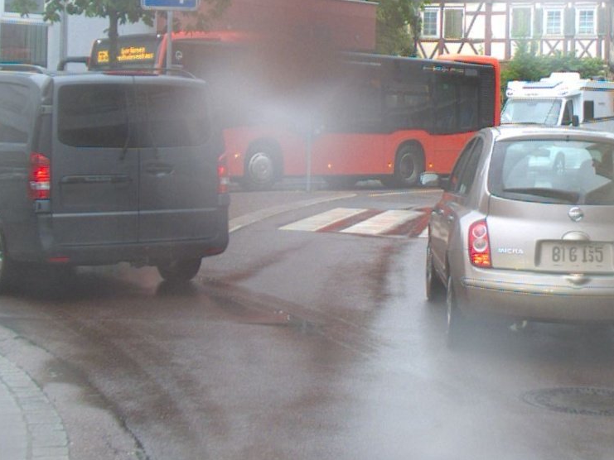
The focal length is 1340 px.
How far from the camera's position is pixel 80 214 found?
11.1m

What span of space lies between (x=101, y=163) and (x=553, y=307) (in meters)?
4.29

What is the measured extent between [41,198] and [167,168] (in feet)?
3.49

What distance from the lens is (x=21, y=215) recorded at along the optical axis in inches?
441

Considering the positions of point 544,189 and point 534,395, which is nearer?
point 534,395

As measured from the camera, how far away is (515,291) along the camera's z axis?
8.59 m

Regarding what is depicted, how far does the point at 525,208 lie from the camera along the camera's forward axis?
28.7 ft

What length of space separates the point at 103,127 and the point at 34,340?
2.02 m

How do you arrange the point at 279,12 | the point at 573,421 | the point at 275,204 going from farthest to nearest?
the point at 279,12
the point at 275,204
the point at 573,421

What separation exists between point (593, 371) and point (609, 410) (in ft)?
3.59

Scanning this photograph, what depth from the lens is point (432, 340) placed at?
885 cm

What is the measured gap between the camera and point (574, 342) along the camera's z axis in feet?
28.5

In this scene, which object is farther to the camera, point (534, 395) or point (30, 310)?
point (30, 310)

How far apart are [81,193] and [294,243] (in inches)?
216

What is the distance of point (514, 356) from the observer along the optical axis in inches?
346

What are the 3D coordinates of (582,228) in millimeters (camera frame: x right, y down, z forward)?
(1799, 0, 8657)

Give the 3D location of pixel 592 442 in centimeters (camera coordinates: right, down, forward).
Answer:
(183, 130, 857)

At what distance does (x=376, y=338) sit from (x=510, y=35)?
5091 cm

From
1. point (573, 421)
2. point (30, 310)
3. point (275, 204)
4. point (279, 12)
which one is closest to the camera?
point (573, 421)

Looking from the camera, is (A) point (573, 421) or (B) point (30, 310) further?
(B) point (30, 310)

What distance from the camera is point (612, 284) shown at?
8575mm

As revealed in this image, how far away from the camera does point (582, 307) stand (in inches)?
337

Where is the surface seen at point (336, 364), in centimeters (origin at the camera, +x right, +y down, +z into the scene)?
(20, 82, 869)
